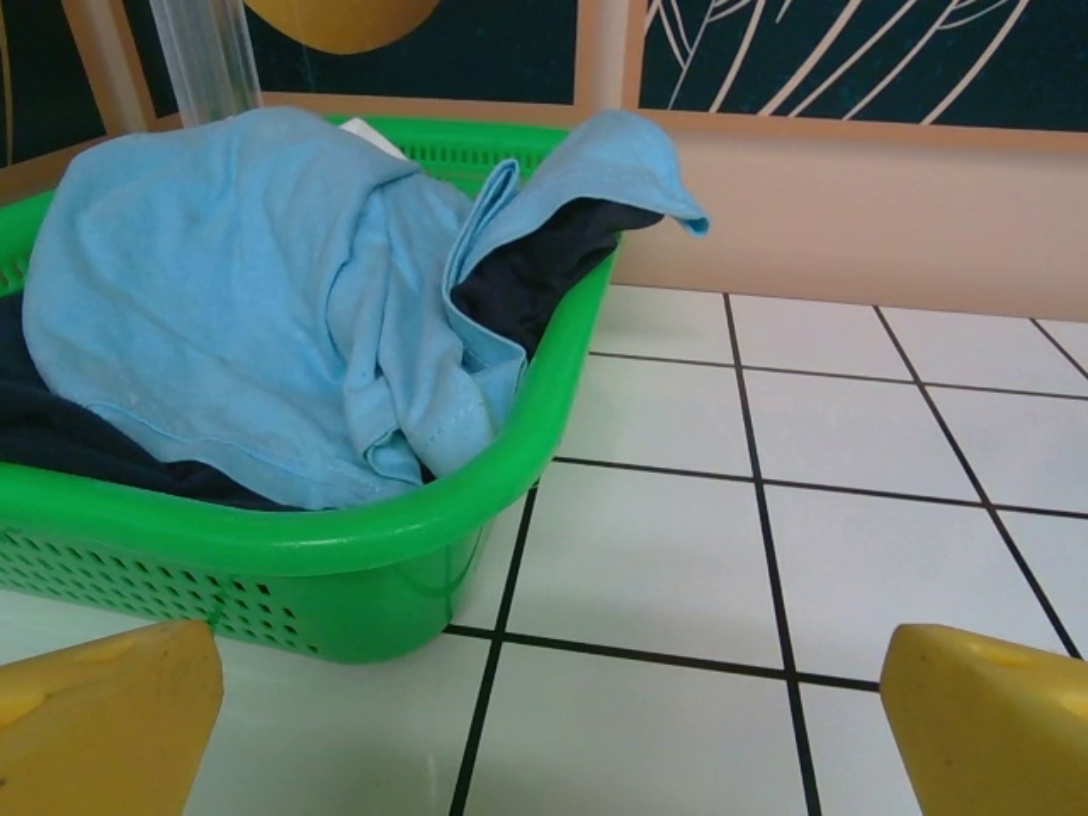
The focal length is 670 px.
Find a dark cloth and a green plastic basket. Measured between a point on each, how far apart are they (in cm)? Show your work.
Dark cloth: pixel (515, 288), depth ~ 23.0 cm
Green plastic basket: pixel (357, 585), depth ~ 17.4 cm
Offset in the image plane ~ 9.6 cm
Depth offset = 23.0 - 17.4 = 5.6 cm
Distance = sqrt(offset in the image plane**2 + depth offset**2) = sqrt(9.6**2 + 5.6**2) = 11.1 cm
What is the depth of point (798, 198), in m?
0.436
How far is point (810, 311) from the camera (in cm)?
44.0
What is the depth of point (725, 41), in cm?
39.9
